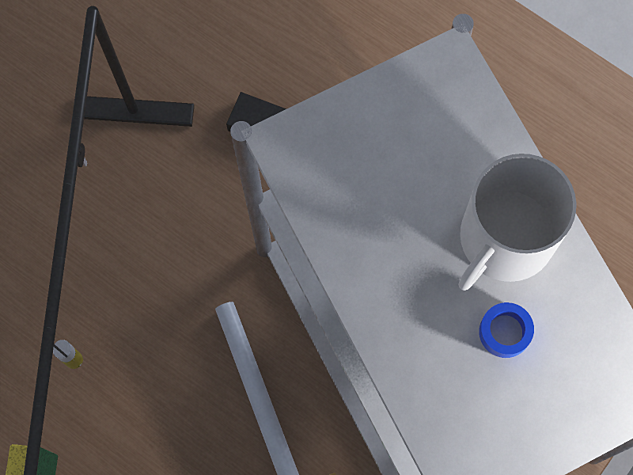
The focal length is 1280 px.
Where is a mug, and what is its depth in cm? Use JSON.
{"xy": [516, 218], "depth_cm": 121.2}
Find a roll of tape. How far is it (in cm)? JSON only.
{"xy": [514, 313], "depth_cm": 117.7}
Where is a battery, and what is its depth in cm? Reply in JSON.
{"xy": [70, 352], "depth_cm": 142.3}
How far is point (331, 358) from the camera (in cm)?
162.4
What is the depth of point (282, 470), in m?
1.579
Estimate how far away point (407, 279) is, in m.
1.202
